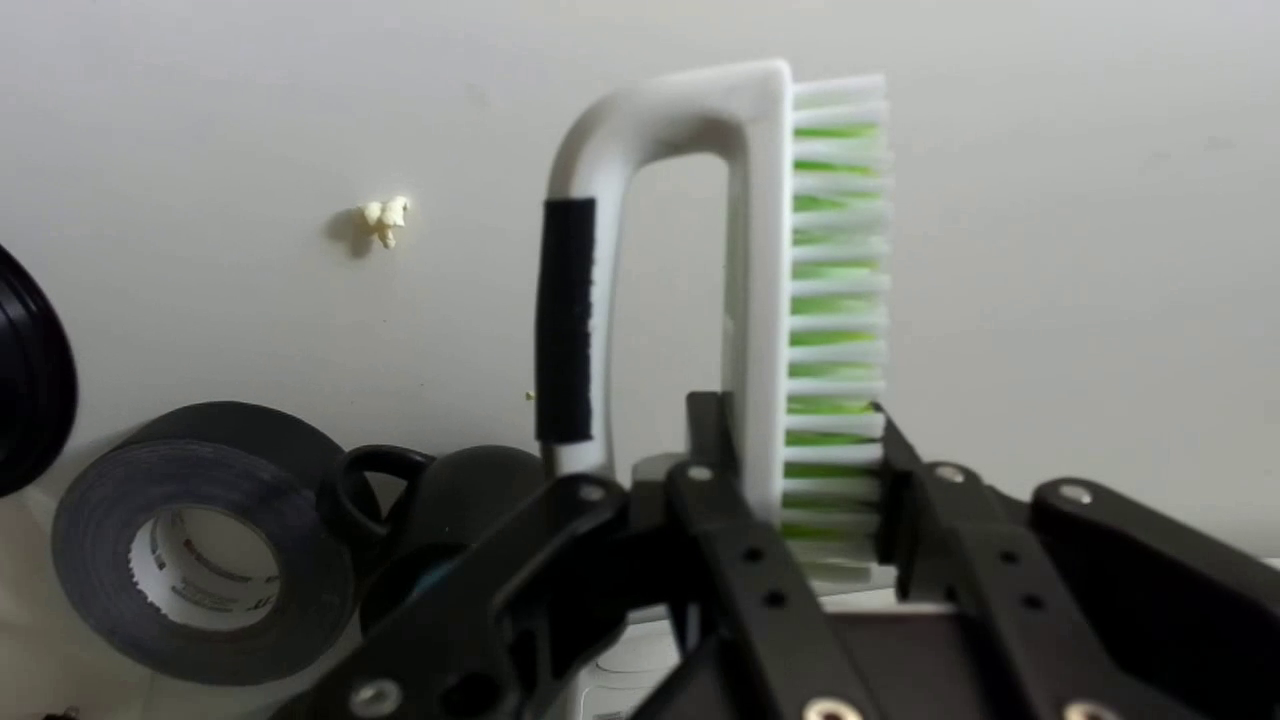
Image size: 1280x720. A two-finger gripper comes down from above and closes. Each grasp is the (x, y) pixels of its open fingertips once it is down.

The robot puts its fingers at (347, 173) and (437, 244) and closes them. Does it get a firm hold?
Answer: Yes

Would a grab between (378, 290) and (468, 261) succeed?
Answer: No

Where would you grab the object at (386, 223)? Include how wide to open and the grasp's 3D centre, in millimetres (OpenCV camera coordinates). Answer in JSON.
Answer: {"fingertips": [[367, 179], [417, 256]], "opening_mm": 43, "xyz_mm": [-125, -71, 364]}

